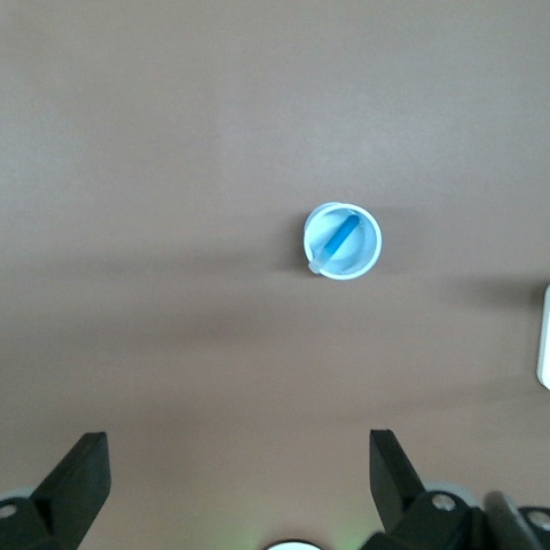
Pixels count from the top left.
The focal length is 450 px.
Query: Give the straight-line distance between the blue marker seen at (338, 237) and the tool tip. No need to be exact. Use a full sentence.
Result: Right now, the blue marker seen at (338, 237) is 420 mm from the gripper tips.
